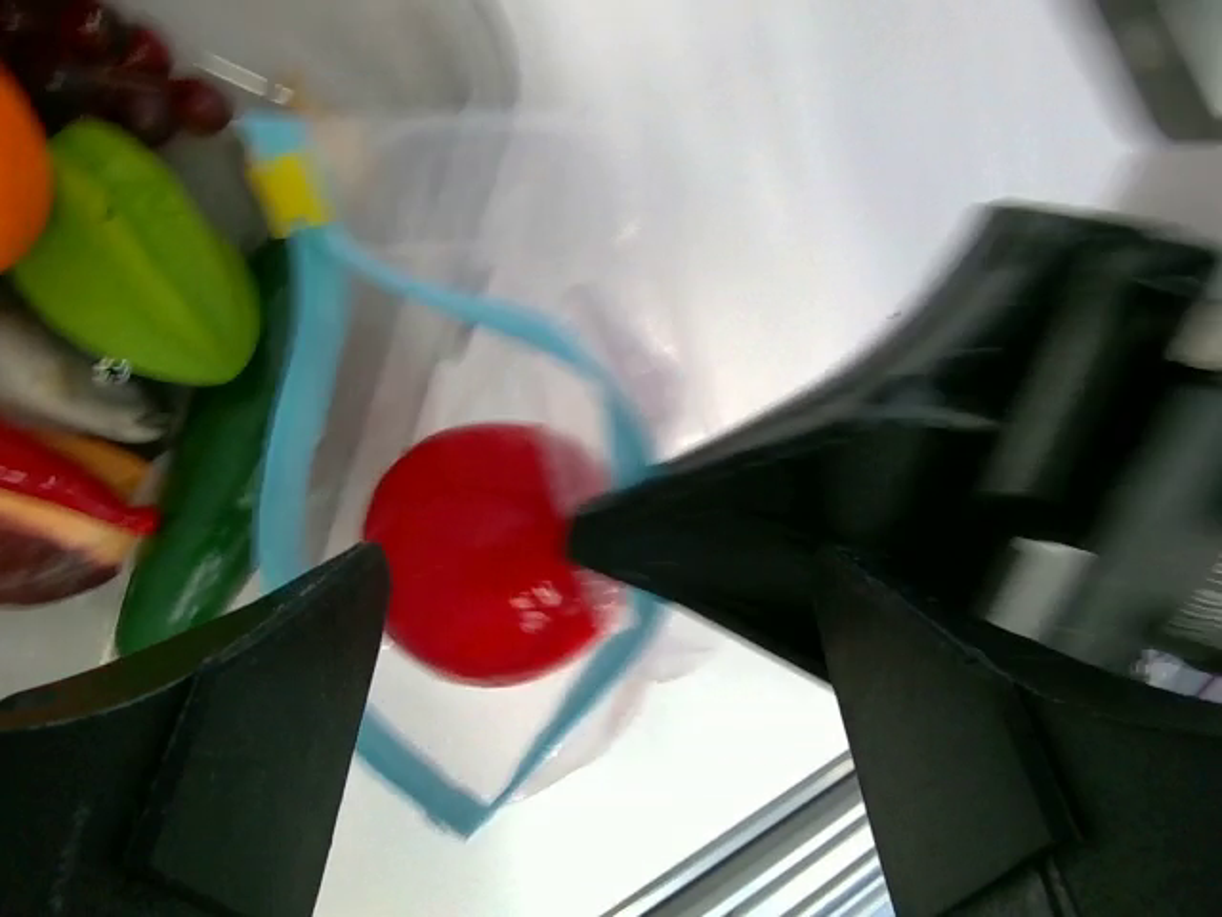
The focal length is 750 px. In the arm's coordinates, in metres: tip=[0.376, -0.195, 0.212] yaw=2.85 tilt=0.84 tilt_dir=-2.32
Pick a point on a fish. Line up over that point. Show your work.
Fish: pixel (52, 383)
Where the gripper would land: (536, 524)
Gap right in the image ≈ -0.119 m
Gap up in the image ≈ 0.030 m
Image right, in the arm's axes = (cos(yaw), sin(yaw)) = (cos(2.85), sin(2.85)) = (-0.958, 0.287)
Image up, in the arm's axes = (-sin(yaw), cos(yaw)) = (-0.287, -0.958)
Move = gap right × image right + gap up × image up = -0.119 × (-0.958, 0.287) + 0.030 × (-0.287, -0.958) = (0.105, -0.063) m
Goal = tip + move = (0.376, -0.195) + (0.105, -0.063) = (0.481, -0.258) m
Length of the move = √(0.105² + (-0.063)²) = 0.122 m
Already lined up (within 0.02 m)? 0.122 ≥ 0.02, so no
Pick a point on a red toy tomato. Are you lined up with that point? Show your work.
Red toy tomato: pixel (489, 602)
Where the gripper would land: (536, 524)
Gap right in the image ≈ -0.012 m
Gap up in the image ≈ -0.019 m
Image right, in the arm's axes = (cos(yaw), sin(yaw)) = (cos(2.85), sin(2.85)) = (-0.958, 0.287)
Image up, in the arm's axes = (-sin(yaw), cos(yaw)) = (-0.287, -0.958)
Move = gap right × image right + gap up × image up = -0.012 × (-0.958, 0.287) + (-0.019) × (-0.287, -0.958) = (0.017, 0.015) m
Goal = tip + move = (0.376, -0.195) + (0.017, 0.015) = (0.393, -0.180) m
Length of the move = √(0.017² + 0.015²) = 0.023 m
Lined up (within 0.02 m)? 0.023 ≥ 0.02, so no
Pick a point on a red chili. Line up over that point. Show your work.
Red chili: pixel (35, 469)
Where the gripper would land: (536, 524)
Gap right in the image ≈ -0.122 m
Gap up in the image ≈ 0.004 m
Image right, in the arm's axes = (cos(yaw), sin(yaw)) = (cos(2.85), sin(2.85)) = (-0.958, 0.287)
Image up, in the arm's axes = (-sin(yaw), cos(yaw)) = (-0.287, -0.958)
Move = gap right × image right + gap up × image up = -0.122 × (-0.958, 0.287) + 0.004 × (-0.287, -0.958) = (0.116, -0.039) m
Goal = tip + move = (0.376, -0.195) + (0.116, -0.039) = (0.492, -0.234) m
Length of the move = √(0.116² + (-0.039)²) = 0.122 m
Already lined up (within 0.02 m)? 0.122 ≥ 0.02, so no
